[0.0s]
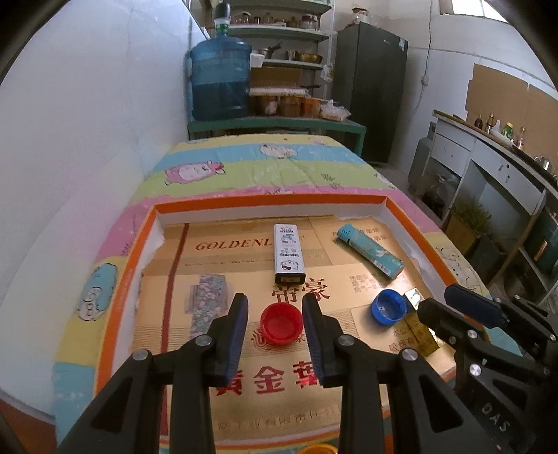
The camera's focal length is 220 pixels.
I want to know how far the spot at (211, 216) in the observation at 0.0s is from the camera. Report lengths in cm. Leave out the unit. 24.0
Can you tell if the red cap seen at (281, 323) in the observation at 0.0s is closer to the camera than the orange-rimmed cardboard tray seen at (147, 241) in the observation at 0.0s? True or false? true
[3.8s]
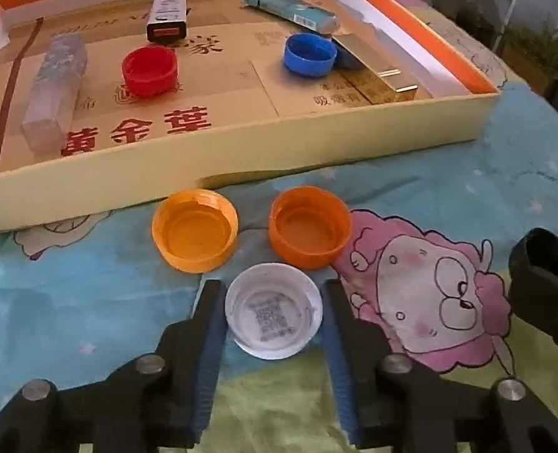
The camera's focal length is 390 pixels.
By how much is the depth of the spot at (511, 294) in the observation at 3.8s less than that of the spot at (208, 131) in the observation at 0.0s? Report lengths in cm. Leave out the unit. 72.2
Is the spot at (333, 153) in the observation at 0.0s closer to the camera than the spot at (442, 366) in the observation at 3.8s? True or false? false
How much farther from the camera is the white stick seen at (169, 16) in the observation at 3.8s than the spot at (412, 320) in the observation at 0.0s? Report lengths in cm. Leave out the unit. 5.8
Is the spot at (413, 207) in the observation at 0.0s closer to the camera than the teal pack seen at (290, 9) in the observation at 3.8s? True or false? false
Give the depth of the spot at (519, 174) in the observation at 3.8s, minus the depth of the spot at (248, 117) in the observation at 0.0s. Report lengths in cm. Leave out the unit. -62.1
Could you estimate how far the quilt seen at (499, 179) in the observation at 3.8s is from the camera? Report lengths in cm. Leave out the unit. 18.0
